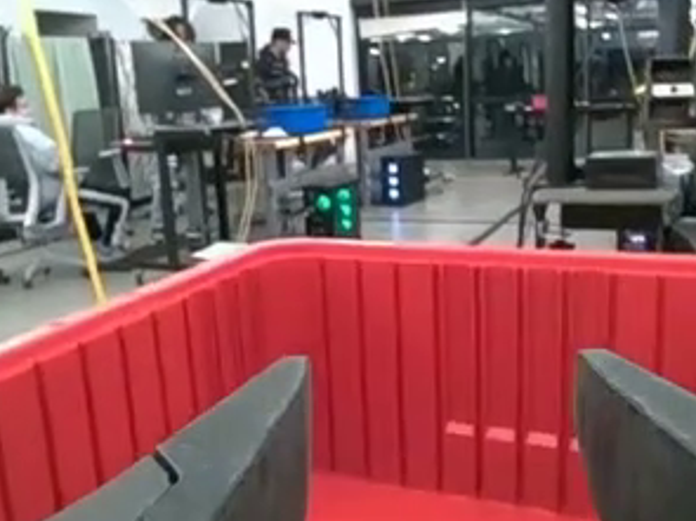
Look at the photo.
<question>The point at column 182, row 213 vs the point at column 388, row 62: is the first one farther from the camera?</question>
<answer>No.</answer>
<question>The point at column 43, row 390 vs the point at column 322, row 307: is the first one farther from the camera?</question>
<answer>No.</answer>
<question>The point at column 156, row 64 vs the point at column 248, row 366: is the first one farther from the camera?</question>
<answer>Yes.</answer>
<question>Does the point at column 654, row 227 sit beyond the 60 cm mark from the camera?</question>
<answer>Yes.</answer>
